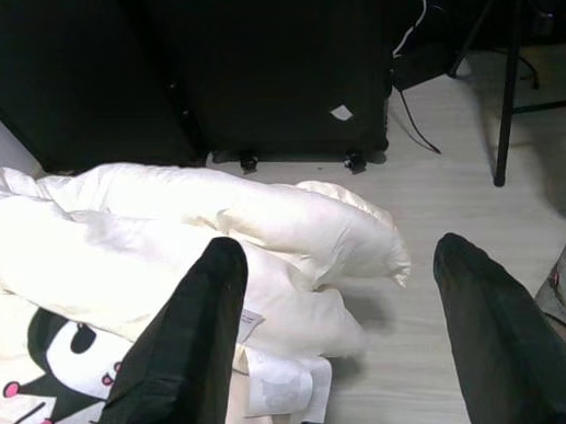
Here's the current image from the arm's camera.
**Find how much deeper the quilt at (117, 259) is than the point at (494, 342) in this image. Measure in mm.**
290 millimetres.

